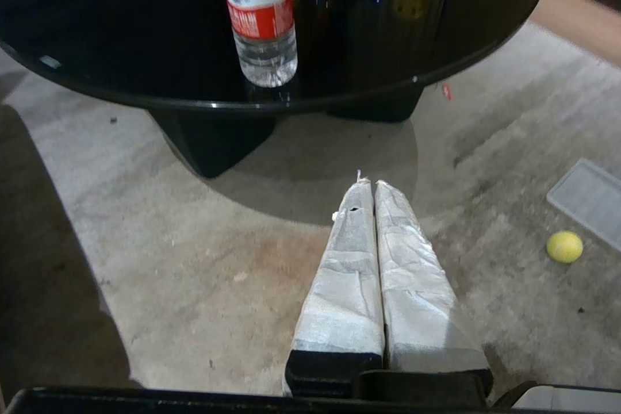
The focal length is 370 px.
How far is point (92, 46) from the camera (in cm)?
46.2
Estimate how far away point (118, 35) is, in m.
0.474
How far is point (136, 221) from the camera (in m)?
0.820
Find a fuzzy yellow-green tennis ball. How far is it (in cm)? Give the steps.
Location: (564, 248)
Edges: (564, 231), (564, 263)
Apparent size = 263 - 231 = 32 px
True size: about 6.4 cm
Depth = focal length * true size / apparent size = 370 * 6.4 / 32 = 74.0 cm
